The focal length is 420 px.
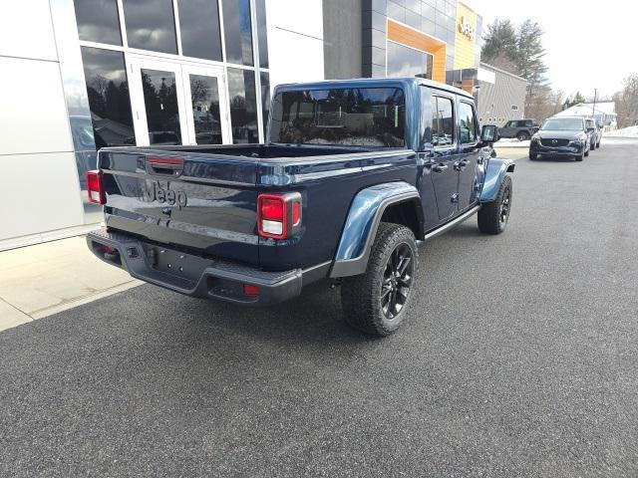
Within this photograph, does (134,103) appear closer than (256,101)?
Yes

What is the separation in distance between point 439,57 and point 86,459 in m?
25.3

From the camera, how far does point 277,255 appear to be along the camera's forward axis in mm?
2393

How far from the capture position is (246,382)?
2.70 metres

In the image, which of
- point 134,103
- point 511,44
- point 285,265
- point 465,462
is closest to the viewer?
point 465,462

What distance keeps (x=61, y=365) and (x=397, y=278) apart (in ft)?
8.16

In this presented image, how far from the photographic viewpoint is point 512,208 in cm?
818

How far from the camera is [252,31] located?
9.04 meters

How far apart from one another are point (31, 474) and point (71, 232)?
5012 millimetres

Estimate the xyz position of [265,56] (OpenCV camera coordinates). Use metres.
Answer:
(-1.17, -4.02, 9.32)

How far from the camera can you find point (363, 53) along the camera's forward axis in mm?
14820

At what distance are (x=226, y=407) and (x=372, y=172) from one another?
1773 millimetres

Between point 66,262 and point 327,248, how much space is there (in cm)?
389

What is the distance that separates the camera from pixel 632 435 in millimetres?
2189

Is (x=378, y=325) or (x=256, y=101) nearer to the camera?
(x=378, y=325)

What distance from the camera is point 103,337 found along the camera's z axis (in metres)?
3.31

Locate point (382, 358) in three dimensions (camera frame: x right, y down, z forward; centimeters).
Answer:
(44, 84, 295)

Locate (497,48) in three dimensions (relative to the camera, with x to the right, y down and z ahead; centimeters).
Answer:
(2885, -3077, 6844)

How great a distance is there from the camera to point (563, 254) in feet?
17.2

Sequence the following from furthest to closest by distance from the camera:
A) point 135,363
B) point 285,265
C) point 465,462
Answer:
1. point 135,363
2. point 285,265
3. point 465,462

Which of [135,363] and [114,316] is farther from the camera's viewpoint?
[114,316]

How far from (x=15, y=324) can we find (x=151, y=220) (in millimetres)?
1721

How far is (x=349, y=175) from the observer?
2.73m
